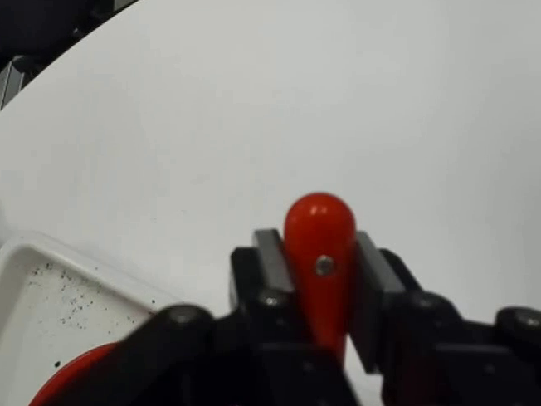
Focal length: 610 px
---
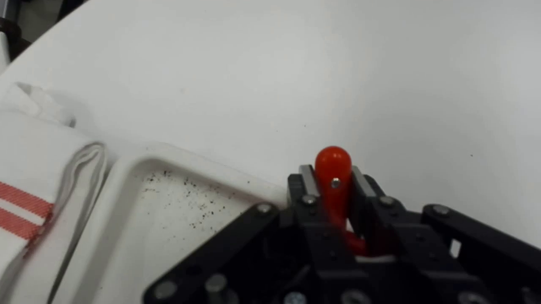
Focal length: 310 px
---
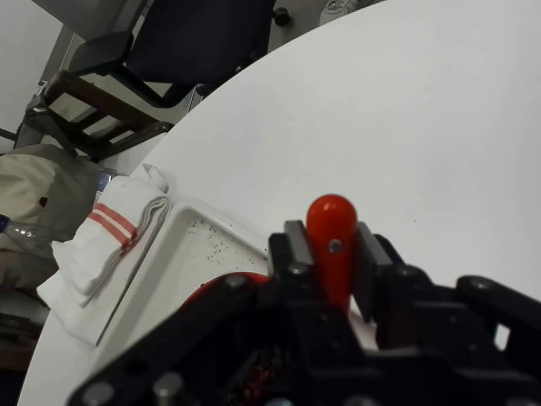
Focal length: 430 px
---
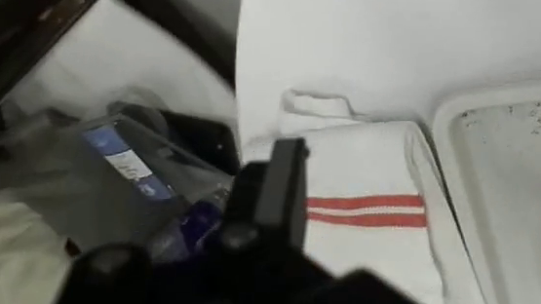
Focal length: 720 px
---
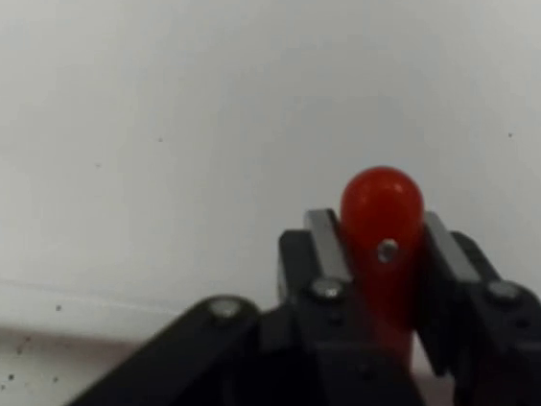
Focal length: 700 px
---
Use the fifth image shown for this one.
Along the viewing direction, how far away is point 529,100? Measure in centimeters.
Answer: 25.4
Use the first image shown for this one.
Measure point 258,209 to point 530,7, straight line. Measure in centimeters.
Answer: 18.6
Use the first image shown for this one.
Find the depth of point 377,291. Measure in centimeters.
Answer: 14.3
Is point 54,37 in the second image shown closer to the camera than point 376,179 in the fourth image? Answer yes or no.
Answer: Yes
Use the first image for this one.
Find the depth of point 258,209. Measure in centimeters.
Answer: 38.0
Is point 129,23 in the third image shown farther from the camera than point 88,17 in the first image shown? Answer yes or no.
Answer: Yes
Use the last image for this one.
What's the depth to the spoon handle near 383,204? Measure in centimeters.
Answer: 15.6
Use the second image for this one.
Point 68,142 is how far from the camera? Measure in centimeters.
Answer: 20.3
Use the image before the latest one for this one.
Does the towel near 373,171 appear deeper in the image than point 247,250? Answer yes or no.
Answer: Yes
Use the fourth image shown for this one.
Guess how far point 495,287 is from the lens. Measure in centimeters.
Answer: 52.3
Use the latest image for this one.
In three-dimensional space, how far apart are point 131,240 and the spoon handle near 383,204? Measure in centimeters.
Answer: 10.2
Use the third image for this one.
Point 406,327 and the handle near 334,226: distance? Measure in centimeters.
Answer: 5.0
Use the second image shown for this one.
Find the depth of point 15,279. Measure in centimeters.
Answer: 18.7
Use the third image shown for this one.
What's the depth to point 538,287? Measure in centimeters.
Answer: 28.8
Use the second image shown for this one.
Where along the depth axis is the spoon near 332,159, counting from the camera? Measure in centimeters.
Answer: 15.5
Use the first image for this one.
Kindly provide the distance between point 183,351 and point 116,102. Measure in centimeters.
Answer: 38.4
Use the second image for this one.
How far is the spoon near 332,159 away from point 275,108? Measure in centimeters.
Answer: 10.3
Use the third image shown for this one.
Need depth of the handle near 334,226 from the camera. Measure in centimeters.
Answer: 15.7
